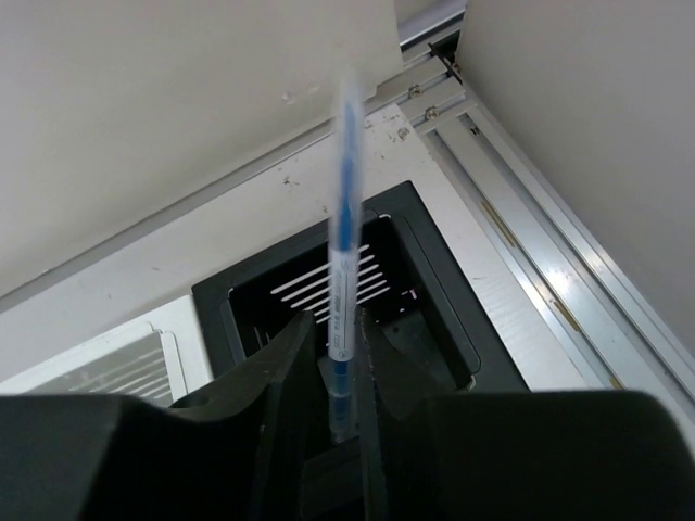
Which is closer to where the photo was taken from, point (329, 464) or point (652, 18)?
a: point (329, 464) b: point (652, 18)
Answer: a
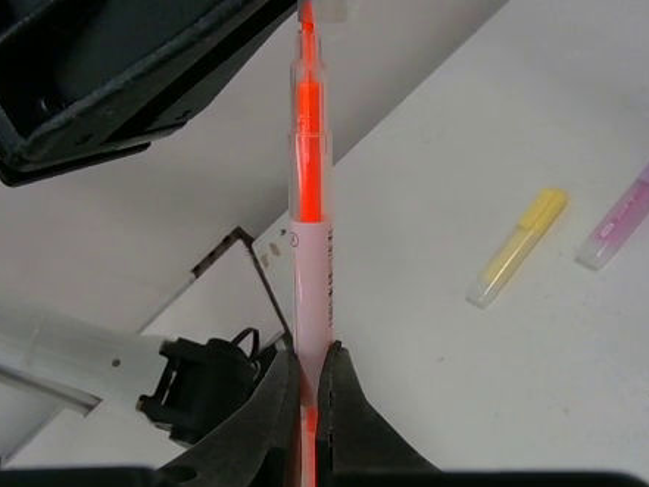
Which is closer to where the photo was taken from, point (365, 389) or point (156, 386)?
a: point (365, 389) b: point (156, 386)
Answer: b
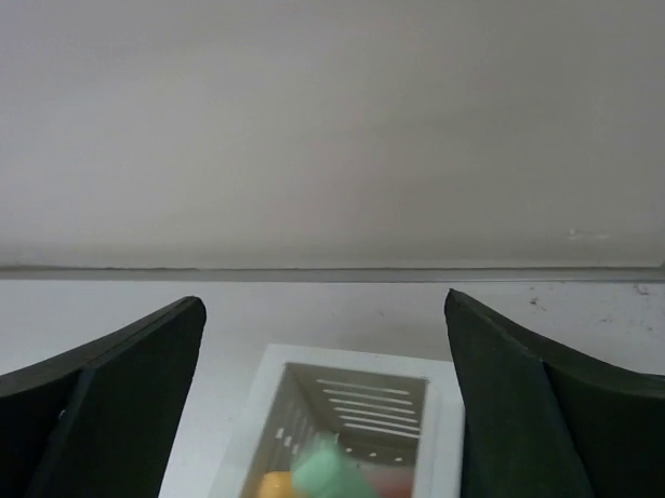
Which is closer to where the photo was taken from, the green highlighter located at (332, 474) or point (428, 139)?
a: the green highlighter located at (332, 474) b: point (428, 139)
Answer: a
